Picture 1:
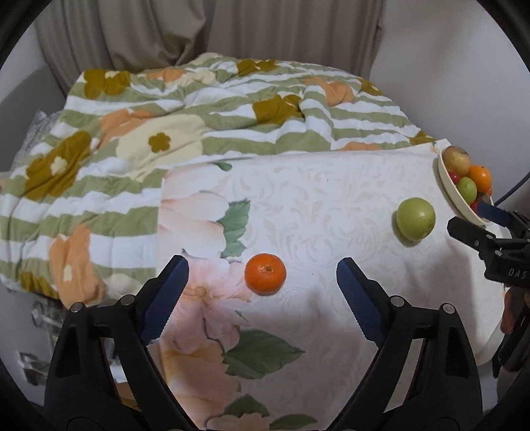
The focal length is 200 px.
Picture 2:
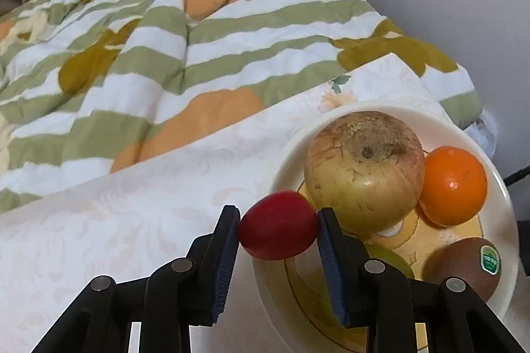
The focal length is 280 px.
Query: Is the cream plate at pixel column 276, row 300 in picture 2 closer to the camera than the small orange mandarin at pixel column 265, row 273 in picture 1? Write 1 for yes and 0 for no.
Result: 1
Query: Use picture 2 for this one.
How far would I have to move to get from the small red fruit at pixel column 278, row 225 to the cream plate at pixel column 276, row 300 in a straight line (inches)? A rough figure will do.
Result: 2 inches
